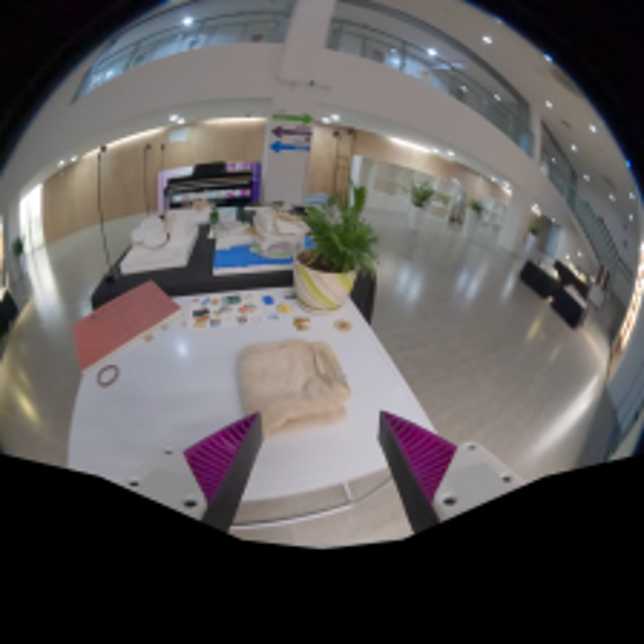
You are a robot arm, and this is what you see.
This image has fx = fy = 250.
Q: Between the red flat sheet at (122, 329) and the keyboard at (208, 185), what's the distance? I need it in millimeters.
A: 3381 millimetres
Q: What's the minimum gripper opening that fits around the beige towel? I need it in millimeters.
A: 205 millimetres
Q: The dark table at (179, 283) vs the red flat sheet, which is nearer the lens?
A: The red flat sheet
Q: How far off is the yellow pot from whoever took this picture? I need it in millimeters.
A: 695 millimetres
Q: ok so the white table at (145, 403) and the keyboard, which one is further away from the camera in this shot
A: The keyboard
